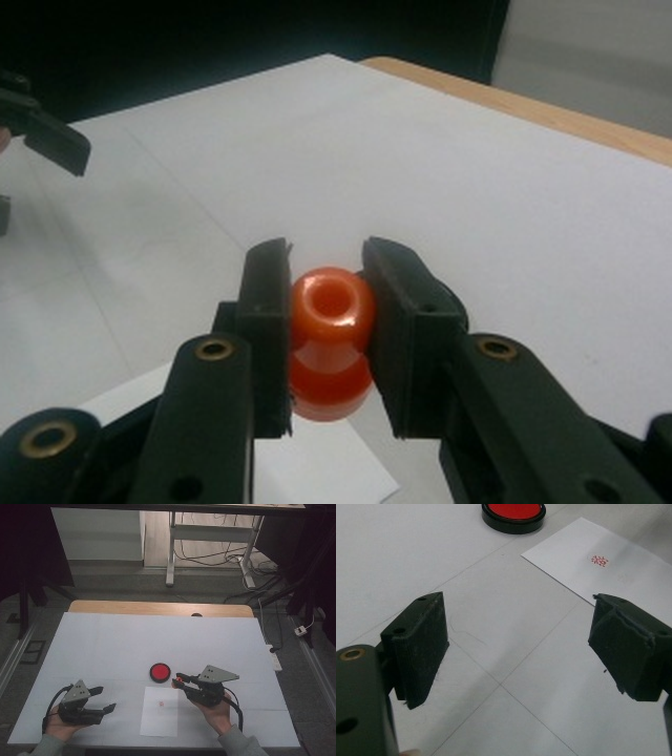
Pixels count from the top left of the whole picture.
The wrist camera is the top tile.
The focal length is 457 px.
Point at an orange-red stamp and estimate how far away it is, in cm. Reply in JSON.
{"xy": [330, 341], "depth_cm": 8.9}
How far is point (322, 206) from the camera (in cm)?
32.3
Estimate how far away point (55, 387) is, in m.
0.216
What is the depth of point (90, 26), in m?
0.526
